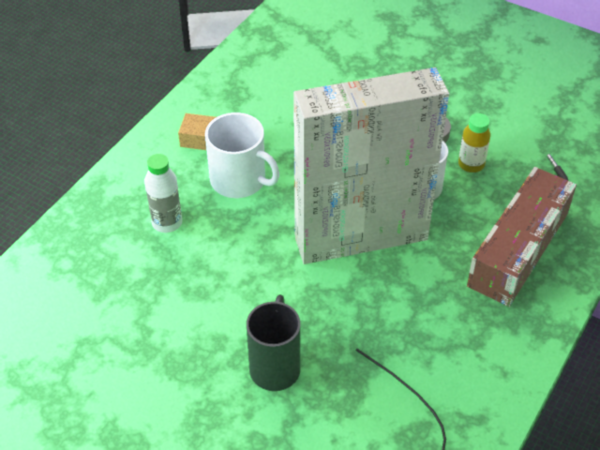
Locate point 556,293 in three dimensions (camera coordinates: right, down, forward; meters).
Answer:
(0.367, 0.099, 1.448)

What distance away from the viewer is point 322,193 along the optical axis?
1.38 m

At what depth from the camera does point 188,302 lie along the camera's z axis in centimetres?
143.9

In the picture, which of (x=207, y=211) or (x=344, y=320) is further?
(x=207, y=211)

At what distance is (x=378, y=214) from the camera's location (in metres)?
1.44

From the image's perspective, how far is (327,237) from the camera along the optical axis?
4.753 feet

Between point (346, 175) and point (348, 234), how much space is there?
0.412ft

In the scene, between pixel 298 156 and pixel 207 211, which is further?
pixel 207 211

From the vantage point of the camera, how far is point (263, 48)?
1.80 metres

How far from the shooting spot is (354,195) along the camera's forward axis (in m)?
1.39

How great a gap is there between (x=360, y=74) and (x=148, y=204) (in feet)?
1.57

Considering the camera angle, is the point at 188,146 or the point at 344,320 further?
the point at 188,146

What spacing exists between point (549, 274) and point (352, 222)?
11.79 inches

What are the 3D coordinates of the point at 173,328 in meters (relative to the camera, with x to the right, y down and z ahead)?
(-0.176, 0.144, 1.410)

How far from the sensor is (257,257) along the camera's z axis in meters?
1.49

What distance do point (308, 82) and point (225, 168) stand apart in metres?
0.30

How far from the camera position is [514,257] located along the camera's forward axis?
1.41 metres

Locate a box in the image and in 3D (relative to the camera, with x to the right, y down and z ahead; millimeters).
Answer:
[520,236], at (312, 17, 1429)
